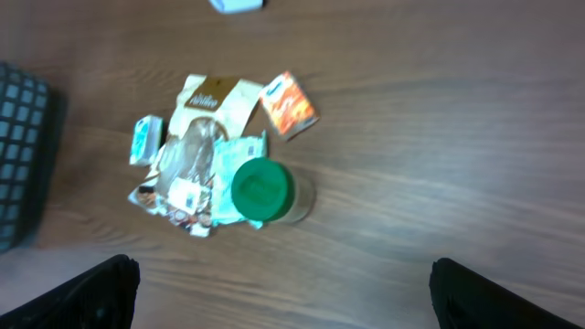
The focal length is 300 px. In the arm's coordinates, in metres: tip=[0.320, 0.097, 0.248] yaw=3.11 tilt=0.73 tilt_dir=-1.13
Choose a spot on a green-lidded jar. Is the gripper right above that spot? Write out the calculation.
Green-lidded jar: at (272, 193)
Spot straight below the gripper: (378, 238)
Gap right in the picture ≈ -0.091 m
Gap up in the picture ≈ 0.045 m
Picture right, in the arm's axes = (cos(yaw), sin(yaw)) = (cos(3.11), sin(3.11)) = (-1.000, 0.032)
Picture up, in the arm's axes = (-sin(yaw), cos(yaw)) = (-0.032, -1.000)
Move = gap right × picture right + gap up × picture up = -0.091 × (-1.000, 0.032) + 0.045 × (-0.032, -1.000) = (0.090, -0.048) m
Target = tip + move = (0.320, 0.097) + (0.090, -0.048) = (0.410, 0.049) m
Length of the move = √(0.090² + (-0.048)²) = 0.102 m
Lined up (within 0.02 m)? 0.102 ≥ 0.02, so no
